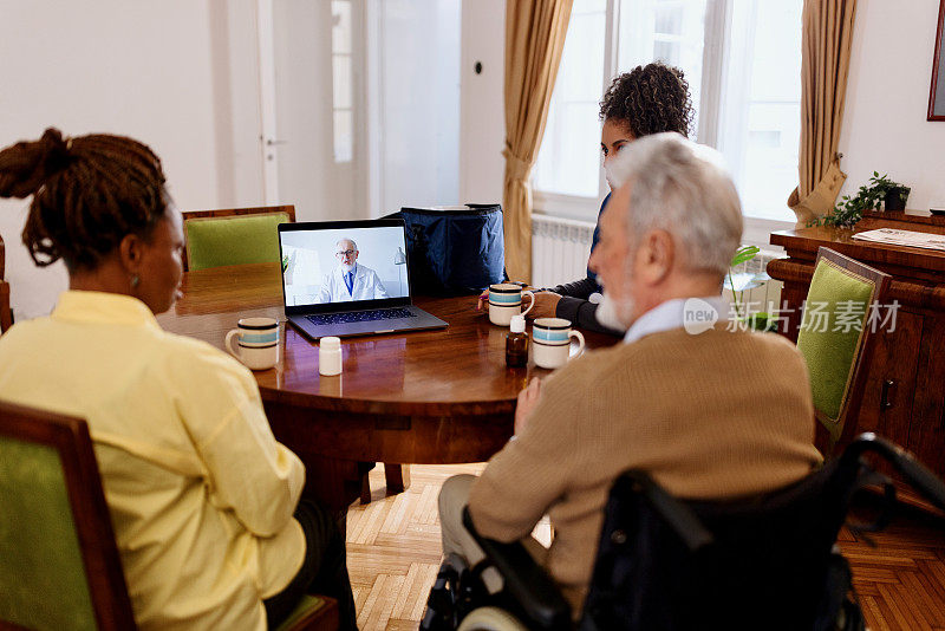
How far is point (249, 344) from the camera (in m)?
1.670
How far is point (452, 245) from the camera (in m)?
2.309
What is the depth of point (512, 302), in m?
2.051
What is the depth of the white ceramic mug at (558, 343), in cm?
173.3
